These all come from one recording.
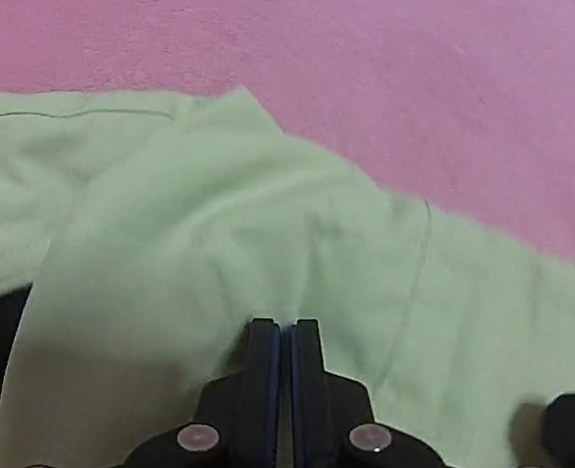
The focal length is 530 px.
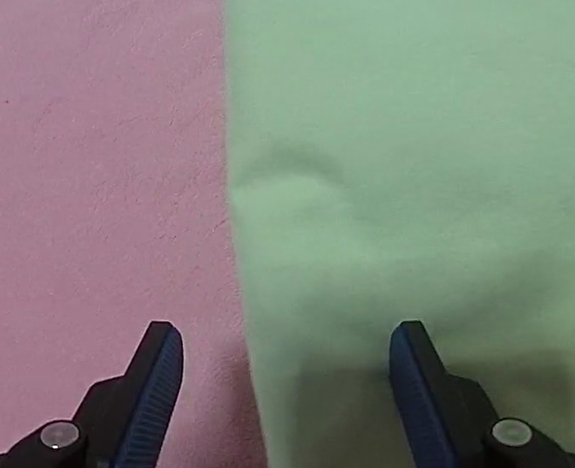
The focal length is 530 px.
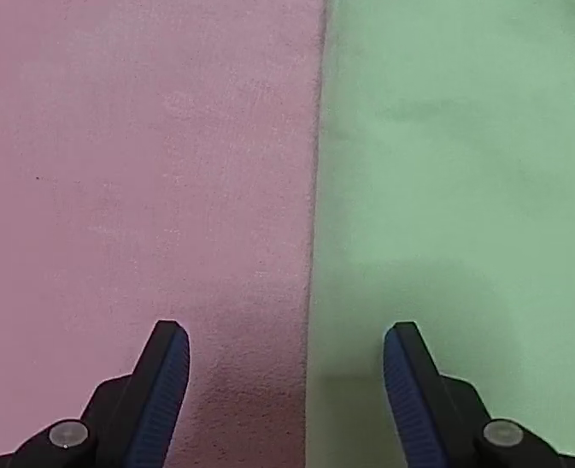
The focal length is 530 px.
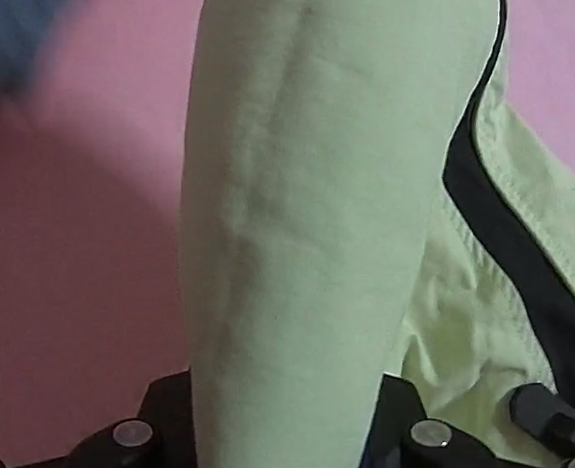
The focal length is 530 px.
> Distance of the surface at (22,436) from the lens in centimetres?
About 30.5 cm
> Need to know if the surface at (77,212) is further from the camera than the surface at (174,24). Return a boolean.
False
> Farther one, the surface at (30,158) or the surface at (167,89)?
The surface at (167,89)
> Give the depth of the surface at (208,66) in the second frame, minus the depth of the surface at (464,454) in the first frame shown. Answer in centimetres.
5.0 cm
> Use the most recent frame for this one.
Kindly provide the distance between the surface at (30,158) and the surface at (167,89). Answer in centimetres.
About 11.8 cm
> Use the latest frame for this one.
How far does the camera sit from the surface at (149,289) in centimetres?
About 36.7 cm
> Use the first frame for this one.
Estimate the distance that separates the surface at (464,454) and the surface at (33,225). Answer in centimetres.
About 14.1 cm
